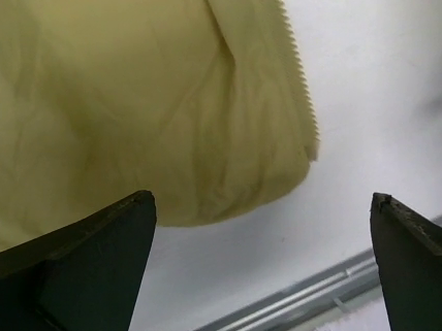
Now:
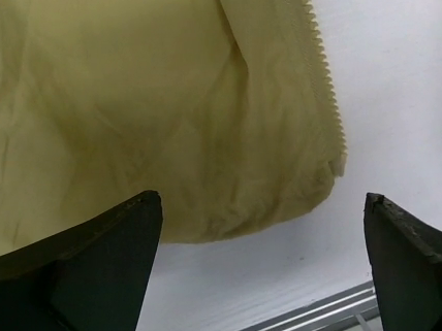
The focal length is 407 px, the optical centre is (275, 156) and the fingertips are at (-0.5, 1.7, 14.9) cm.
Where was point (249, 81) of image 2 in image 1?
[236, 73]
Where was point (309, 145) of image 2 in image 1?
[286, 132]
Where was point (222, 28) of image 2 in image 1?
[210, 28]
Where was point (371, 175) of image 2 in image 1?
[340, 160]
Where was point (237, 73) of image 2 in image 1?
[223, 67]
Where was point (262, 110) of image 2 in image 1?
[245, 100]
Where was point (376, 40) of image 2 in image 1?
[339, 39]
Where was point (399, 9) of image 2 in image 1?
[357, 13]
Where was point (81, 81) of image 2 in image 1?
[87, 76]
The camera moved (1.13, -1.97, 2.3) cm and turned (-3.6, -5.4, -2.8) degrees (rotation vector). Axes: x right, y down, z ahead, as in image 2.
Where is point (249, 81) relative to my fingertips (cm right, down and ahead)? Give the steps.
Same point in image 1: (236, 73)
Lens distortion: small
With the camera's turn undone = (236, 73) rotated by (3.6, 5.4, 2.8) degrees = (279, 45)
Disparity in y = 45 − 81 = -36 px
Pixels from centre = 45 − 156 = -111 px
Depth = (focal length × move down − pixels from centre × move ahead) / disparity = (407 × (-1.97) − (-111) × 2.3) / (-36) = (-801.79 − (-255.3)) / (-36) = -546.49 / (-36) = 15.2 cm
Right of the camera = (x − centre x) × depth / focal length = (249 − 275) × 15.2 / 407 = -1.0 cm
Down from the camera = (y − centre y) × depth / focal length = (81 − 156) × 15.2 / 407 = -2.8 cm
Offset = (right, down, depth) − fingertips = (-1.0, -2.8, 15.2) − (-0.5, 1.7, 14.9) = (-0.5, -4.5, 0.3) cm
Is that point where the fingertips would close? no
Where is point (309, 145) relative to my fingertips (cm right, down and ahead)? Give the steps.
Same point in image 1: (286, 132)
Lens distortion: small
With the camera's turn undone = (286, 132) rotated by (3.6, 5.4, 2.8) degrees = (327, 107)
Disparity in y = 107 − 145 = -38 px
Pixels from centre = 107 − 156 = -49 px
Depth = (focal length × move down − pixels from centre × move ahead) / disparity = (407 × (-1.97) − (-49) × 2.3) / (-38) = (-801.79 − (-112.7)) / (-38) = -689.09 / (-38) = 18.1 cm
Right of the camera = (x − centre x) × depth / focal length = (309 − 275) × 18.1 / 407 = 1.5 cm
Down from the camera = (y − centre y) × depth / focal length = (145 − 156) × 18.1 / 407 = -0.5 cm
Offset = (right, down, depth) − fingertips = (1.5, -0.5, 18.1) − (-0.5, 1.7, 14.9) = (2.0, -2.2, 3.2) cm
Is that point where the fingertips would close? no
